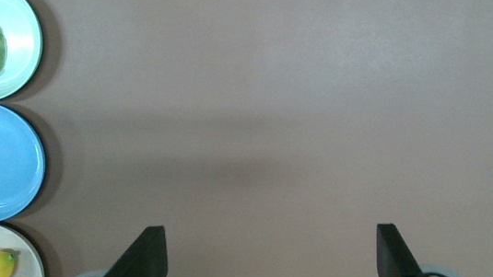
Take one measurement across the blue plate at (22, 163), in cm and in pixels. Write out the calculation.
Physical size ~ 15.2 cm
Opposite edges: (22, 118), (22, 210)
Apparent size = 210 - 118 = 92 px
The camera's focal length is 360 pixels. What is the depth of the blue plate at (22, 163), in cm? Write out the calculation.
Distance = focal length * physical size / apparent size = 360 * 15.2 / 92 = 59.5 cm
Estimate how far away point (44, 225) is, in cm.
60.7
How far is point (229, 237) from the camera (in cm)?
60.3
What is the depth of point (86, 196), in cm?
60.3
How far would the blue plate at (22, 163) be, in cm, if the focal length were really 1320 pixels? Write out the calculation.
Distance = focal length * physical size / apparent size = 1320 * 15.2 / 92 = 218.1 cm
